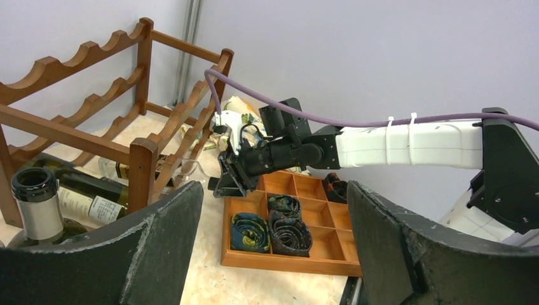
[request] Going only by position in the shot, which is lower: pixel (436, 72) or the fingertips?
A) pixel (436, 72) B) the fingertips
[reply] B
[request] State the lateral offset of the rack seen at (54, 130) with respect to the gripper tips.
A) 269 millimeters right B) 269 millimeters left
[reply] B
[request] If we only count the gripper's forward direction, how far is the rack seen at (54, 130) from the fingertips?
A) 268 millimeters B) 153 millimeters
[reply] B
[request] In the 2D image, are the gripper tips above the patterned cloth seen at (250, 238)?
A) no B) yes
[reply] B
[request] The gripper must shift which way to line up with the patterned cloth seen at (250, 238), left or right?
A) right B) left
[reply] B
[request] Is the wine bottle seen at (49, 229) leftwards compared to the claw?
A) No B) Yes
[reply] B
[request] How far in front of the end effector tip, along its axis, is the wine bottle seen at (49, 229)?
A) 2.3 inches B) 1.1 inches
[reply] B
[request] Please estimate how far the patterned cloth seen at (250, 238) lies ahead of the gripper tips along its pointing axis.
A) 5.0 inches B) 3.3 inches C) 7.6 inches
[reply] A
